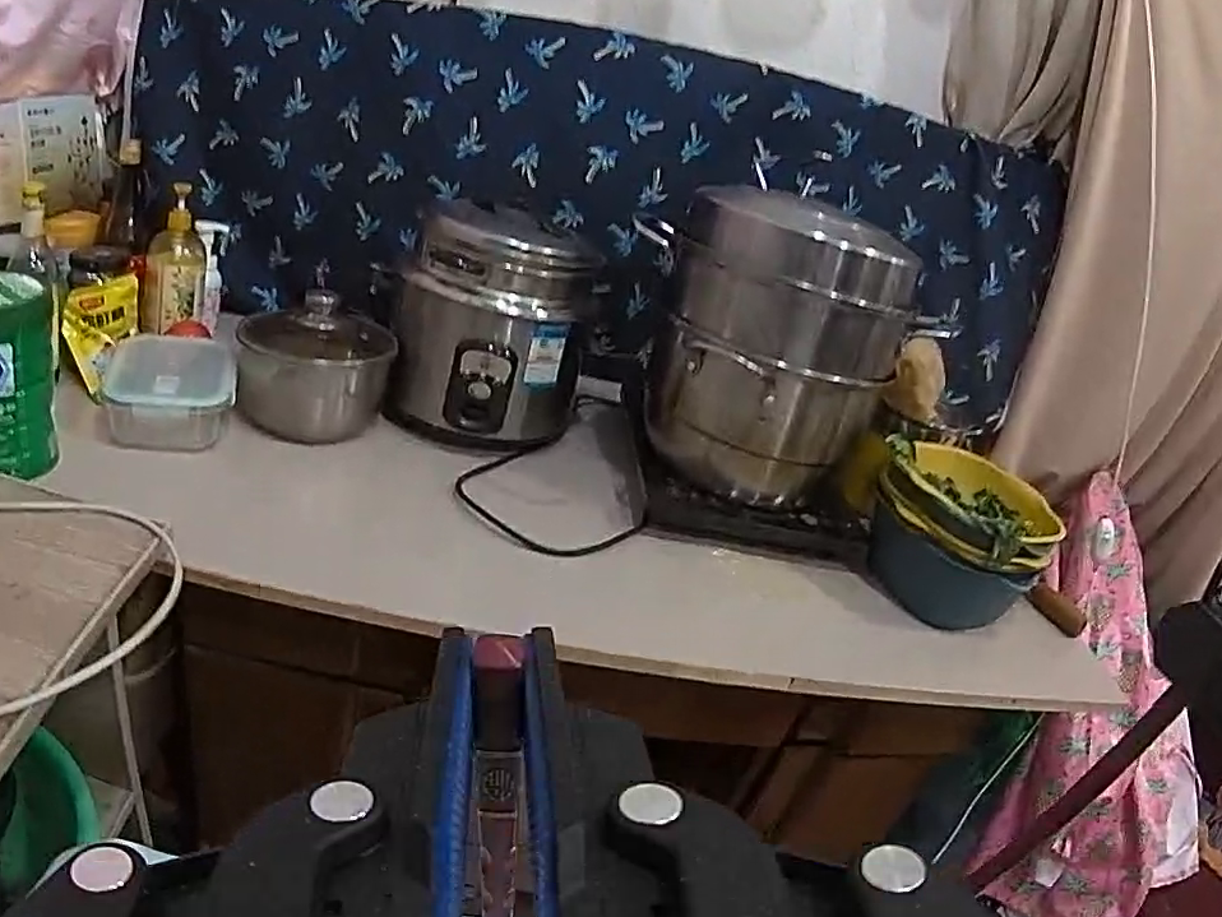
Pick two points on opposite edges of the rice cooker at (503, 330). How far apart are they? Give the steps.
Physical span: about 22.3 cm
Endpoints: (396, 304), (582, 349)
Apparent span = sqrt((582 - 396)^2 + (349 - 304)^2) = 191 px
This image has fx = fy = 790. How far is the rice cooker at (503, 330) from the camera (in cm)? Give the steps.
Distance from the camera = focal length * physical span / apparent span = 790 * 22.3 / 191 = 92.2 cm
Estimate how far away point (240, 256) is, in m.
1.156
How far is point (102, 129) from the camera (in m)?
1.013
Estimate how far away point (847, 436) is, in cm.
81.4
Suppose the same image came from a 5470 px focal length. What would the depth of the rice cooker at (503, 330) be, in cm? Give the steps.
Distance from the camera = focal length * physical span / apparent span = 5470 * 22.3 / 191 = 638.6 cm
